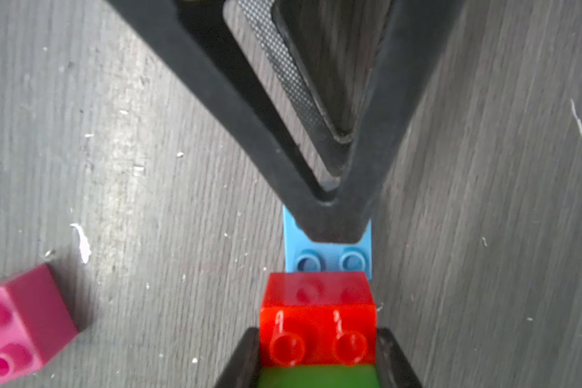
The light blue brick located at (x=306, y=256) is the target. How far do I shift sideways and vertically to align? Left 1 centimeter / up 1 centimeter.
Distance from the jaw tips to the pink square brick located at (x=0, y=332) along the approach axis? 1 centimeter.
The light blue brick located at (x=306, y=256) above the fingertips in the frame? Yes.
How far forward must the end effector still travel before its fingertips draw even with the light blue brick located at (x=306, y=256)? 2 centimeters.
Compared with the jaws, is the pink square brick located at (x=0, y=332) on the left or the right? Left.
